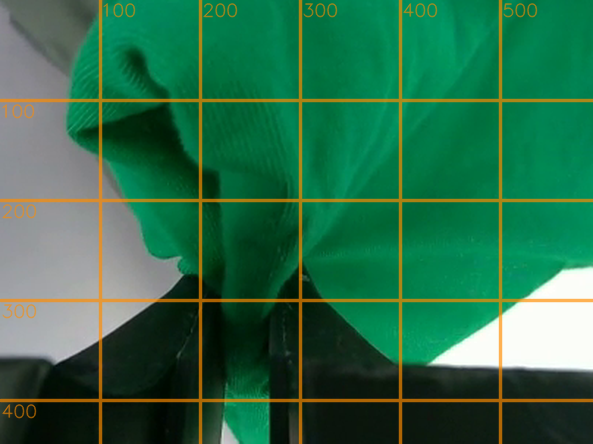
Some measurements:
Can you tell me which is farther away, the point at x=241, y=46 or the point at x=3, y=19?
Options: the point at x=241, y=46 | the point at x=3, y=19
the point at x=3, y=19
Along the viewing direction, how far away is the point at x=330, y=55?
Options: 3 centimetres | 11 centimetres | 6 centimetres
11 centimetres
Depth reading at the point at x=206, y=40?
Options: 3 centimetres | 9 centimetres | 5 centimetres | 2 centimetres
9 centimetres
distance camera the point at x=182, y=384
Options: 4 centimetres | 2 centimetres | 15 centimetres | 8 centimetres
8 centimetres
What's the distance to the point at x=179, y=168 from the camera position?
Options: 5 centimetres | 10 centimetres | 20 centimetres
10 centimetres
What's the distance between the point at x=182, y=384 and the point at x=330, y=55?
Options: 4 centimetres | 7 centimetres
7 centimetres
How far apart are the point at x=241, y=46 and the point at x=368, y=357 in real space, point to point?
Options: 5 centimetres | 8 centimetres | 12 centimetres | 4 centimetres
5 centimetres
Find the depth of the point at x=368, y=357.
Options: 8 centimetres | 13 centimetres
8 centimetres
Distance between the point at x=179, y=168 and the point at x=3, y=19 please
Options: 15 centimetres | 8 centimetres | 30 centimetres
30 centimetres
